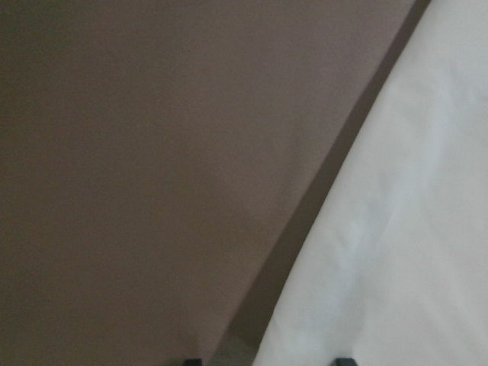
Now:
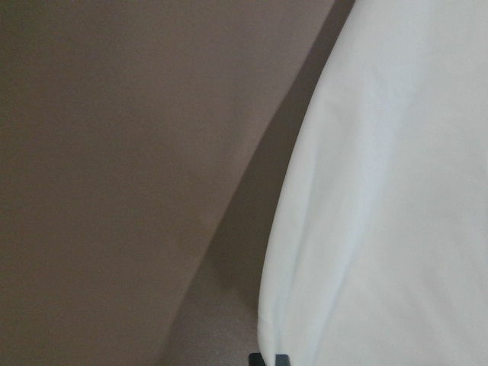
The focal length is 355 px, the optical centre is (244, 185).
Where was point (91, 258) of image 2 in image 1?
[122, 306]
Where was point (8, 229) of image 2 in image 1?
[28, 270]
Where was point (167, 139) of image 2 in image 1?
[214, 168]
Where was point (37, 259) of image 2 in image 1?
[60, 306]
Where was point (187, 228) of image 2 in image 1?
[234, 273]
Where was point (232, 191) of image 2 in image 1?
[287, 231]
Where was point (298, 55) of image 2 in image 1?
[368, 72]
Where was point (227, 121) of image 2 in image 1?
[284, 148]
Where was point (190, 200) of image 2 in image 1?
[238, 241]
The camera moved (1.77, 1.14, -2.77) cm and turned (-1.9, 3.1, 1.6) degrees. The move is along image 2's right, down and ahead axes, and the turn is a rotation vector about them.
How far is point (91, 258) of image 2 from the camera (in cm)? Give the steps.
Same point in image 1: (122, 306)
Lens distortion: small
With the camera's turn undone = (122, 306) rotated by (1.9, -3.1, -1.6) degrees = (105, 299)
Disparity in y = 299 - 258 = 41 px
Pixels from centre = 299 - 185 = 114 px
Depth = (focal length · move down - pixels from centre · move ahead) / disparity = (355 · 1.14 - 114 · (-2.77)) / 41 = (404.7 - (-315.78)) / 41 = 720.48 / 41 = 17.6 cm
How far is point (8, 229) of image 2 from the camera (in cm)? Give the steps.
Same point in image 1: (28, 270)
Lens distortion: small
With the camera's turn undone = (28, 270) rotated by (1.9, -3.1, -1.6) degrees = (5, 267)
Disparity in y = 267 - 229 = 38 px
Pixels from centre = 267 - 185 = 82 px
Depth = (focal length · move down - pixels from centre · move ahead) / disparity = (355 · 1.14 - 82 · (-2.77)) / 38 = (404.7 - (-227.14)) / 38 = 631.84 / 38 = 16.6 cm
